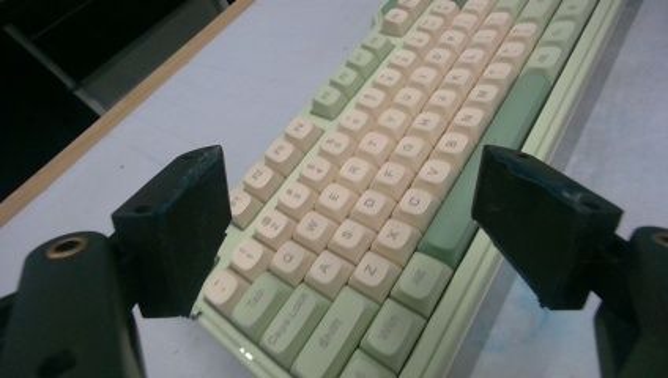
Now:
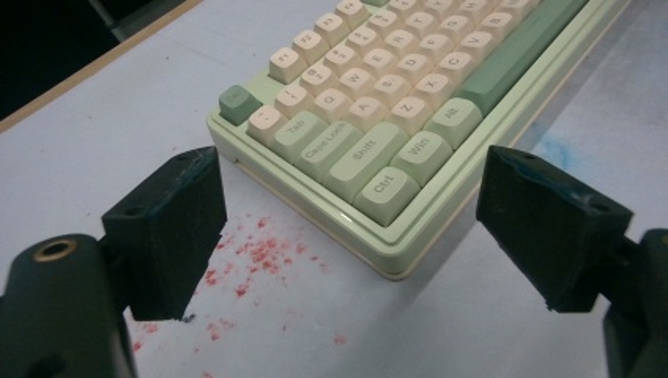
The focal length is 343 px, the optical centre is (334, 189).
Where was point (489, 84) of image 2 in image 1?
[455, 234]
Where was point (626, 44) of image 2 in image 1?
[587, 146]
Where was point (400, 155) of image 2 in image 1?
[370, 341]
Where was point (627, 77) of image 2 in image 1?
[595, 190]
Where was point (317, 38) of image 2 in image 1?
[269, 173]
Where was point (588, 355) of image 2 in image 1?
out of view
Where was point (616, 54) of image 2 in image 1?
[580, 159]
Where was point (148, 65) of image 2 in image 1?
[103, 176]
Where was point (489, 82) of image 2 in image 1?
[454, 231]
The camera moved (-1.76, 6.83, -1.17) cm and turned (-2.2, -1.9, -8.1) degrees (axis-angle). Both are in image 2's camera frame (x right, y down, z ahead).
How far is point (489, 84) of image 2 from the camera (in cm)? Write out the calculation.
Same point in image 1: (455, 234)
Lens distortion: small
Without the rotation = (455, 234) rotated by (2.2, 1.9, 8.1) degrees = (461, 239)
Parallax in y = 239 - 84 = 155 px
Pixels from centre = 239 - 189 = 50 px
Depth = (focal length * move down - pixels from centre * move ahead) / parallax = (343 * 6.83 - 50 * (-1.17)) / 155 = (2342.69 - (-58.5)) / 155 = 2401.19 / 155 = 15.5 cm
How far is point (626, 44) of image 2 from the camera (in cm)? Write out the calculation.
Same point in image 1: (587, 146)
Lens distortion: small
Without the rotation = (587, 146) rotated by (2.2, 1.9, 8.1) degrees = (611, 169)
Parallax in y = 169 - 44 = 125 px
Pixels from centre = 169 - 189 = -20 px
Depth = (focal length * move down - pixels from centre * move ahead) / parallax = (343 * 6.83 - (-20) * (-1.17)) / 125 = (2342.69 - 23.4) / 125 = 2319.29 / 125 = 18.6 cm
